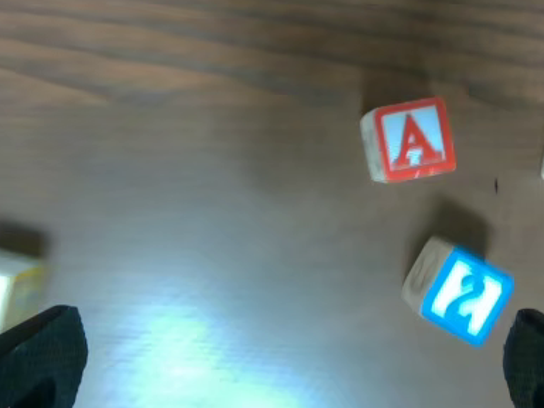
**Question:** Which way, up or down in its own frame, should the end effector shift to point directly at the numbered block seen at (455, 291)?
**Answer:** Down.

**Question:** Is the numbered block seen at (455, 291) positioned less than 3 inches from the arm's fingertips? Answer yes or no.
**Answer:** No.

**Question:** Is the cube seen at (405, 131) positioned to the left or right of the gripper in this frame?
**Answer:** Right.

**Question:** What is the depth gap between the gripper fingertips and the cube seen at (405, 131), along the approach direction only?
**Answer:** 10.1 centimeters.

